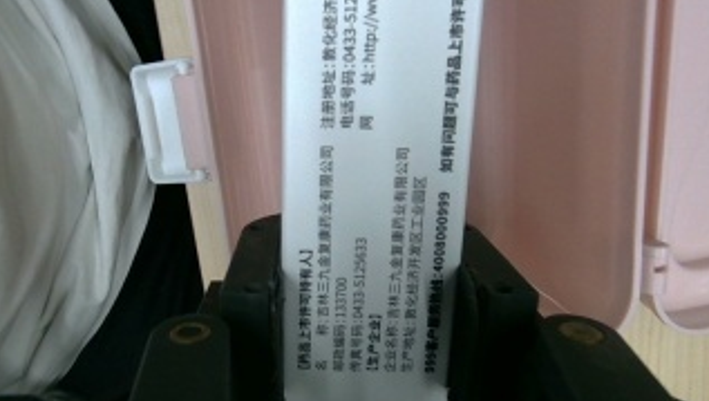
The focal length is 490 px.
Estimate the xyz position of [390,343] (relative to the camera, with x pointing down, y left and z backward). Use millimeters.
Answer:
(26, -6, -86)

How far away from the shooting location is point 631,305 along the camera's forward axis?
7.74 inches

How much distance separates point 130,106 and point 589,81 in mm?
261

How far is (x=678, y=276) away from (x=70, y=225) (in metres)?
0.336

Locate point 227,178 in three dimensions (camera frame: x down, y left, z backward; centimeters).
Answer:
(-0.8, 4.8, -17.8)

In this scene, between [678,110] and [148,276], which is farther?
[148,276]

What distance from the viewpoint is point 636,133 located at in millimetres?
186

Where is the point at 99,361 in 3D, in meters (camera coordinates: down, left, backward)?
(0.128, 0.203, -0.363)

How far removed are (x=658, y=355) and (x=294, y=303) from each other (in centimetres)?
36.4

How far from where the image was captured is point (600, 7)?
7.80 inches

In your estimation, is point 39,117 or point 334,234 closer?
point 334,234

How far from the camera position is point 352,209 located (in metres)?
0.081

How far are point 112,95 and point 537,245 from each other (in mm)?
264

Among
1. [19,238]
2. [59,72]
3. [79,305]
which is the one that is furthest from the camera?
[79,305]

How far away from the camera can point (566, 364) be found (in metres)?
0.064

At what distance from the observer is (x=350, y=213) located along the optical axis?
0.081 m

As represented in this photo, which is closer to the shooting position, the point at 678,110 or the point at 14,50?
the point at 678,110

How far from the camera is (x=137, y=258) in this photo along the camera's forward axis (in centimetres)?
35.5

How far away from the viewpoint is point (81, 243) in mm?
308

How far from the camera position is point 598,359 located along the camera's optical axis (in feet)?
0.213

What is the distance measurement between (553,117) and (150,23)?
269 mm

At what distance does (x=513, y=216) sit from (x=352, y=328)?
0.650 feet

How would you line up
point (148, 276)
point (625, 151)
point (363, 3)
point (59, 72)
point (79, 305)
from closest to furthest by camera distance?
point (363, 3) → point (625, 151) → point (59, 72) → point (79, 305) → point (148, 276)
